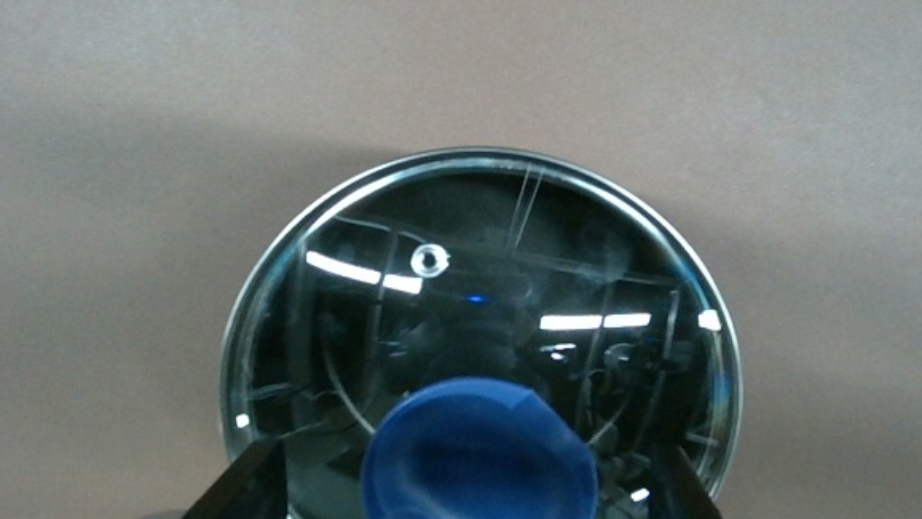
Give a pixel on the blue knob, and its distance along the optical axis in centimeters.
<479, 484>, 16 cm

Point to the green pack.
This image doesn't seem to have a green pack in it.

